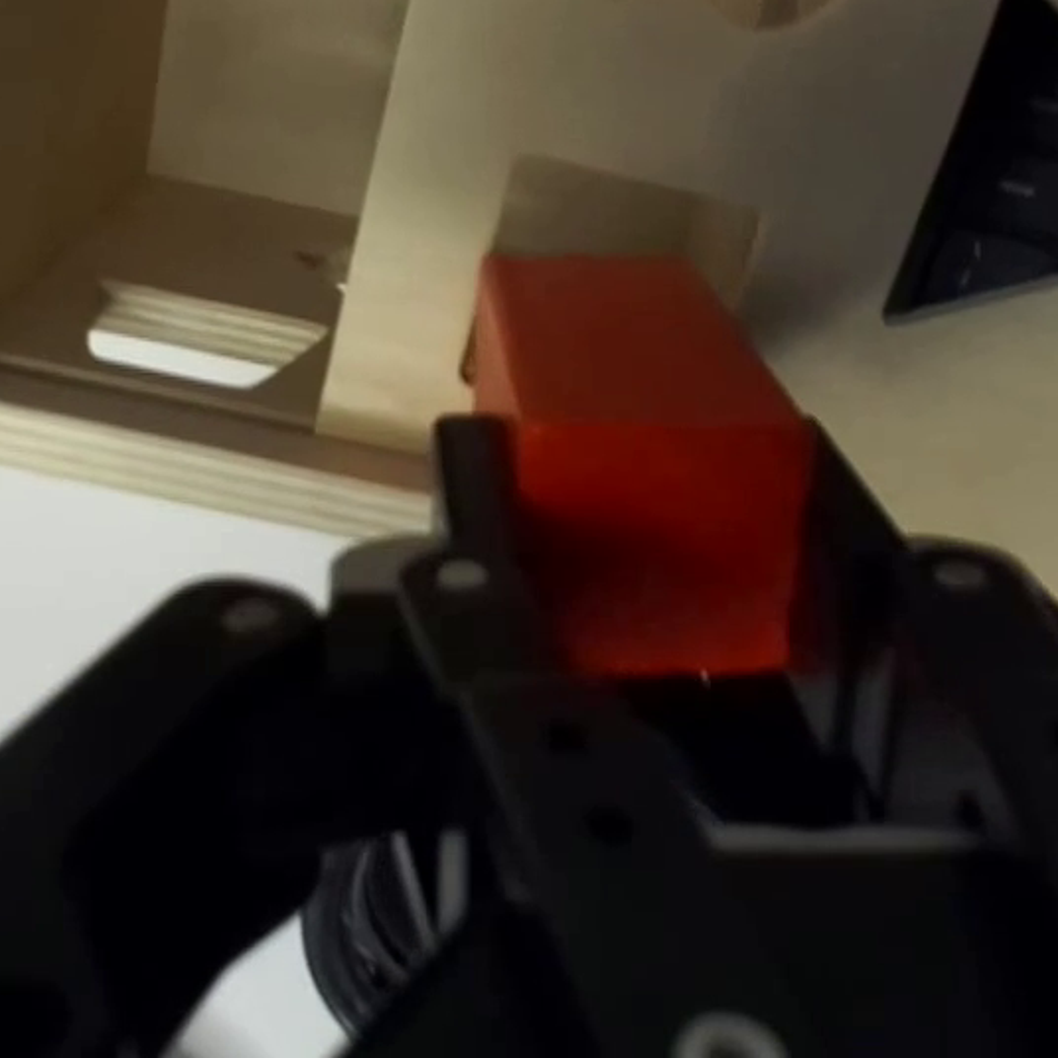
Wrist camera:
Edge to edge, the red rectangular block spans 3.1 centimeters.
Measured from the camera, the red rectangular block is 15.0 centimeters away.
